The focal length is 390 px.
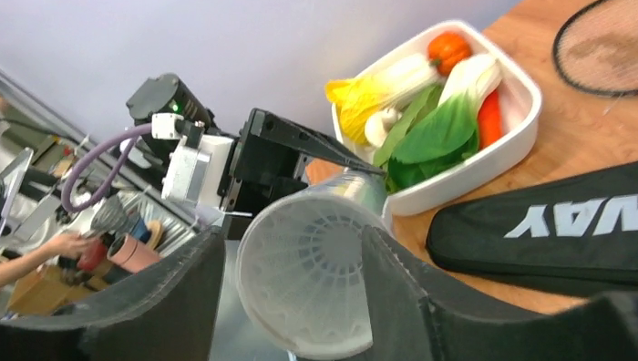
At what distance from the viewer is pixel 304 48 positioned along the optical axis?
770 millimetres

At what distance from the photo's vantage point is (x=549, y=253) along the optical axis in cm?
43.8

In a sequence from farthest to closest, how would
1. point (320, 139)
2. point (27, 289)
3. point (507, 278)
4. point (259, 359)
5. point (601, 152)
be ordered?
point (27, 289) > point (259, 359) > point (601, 152) > point (507, 278) > point (320, 139)

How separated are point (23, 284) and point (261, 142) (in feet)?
10.469

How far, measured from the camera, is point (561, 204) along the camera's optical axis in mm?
468

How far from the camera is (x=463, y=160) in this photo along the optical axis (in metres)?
0.516

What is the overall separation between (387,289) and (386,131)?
1.950 ft

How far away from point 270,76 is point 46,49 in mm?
401

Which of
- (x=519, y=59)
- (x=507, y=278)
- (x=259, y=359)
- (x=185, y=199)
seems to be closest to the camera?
(x=185, y=199)

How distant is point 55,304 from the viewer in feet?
8.506

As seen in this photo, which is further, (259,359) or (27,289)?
(27,289)

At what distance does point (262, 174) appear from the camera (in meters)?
0.342

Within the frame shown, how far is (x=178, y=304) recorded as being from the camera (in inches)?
3.52

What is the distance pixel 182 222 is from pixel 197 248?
0.842 metres

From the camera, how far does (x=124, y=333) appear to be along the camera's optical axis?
0.061 meters

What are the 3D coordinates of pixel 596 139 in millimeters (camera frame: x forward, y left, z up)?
(508, -346, 52)

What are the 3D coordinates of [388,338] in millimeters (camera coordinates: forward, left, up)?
(104, -18, -42)

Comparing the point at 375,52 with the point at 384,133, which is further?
the point at 375,52

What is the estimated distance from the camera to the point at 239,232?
1.059 ft

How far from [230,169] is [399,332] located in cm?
25.3

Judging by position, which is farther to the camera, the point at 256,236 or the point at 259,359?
the point at 259,359

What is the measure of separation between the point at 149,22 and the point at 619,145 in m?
0.723

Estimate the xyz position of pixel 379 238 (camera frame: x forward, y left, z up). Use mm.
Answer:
(126, -19, -18)
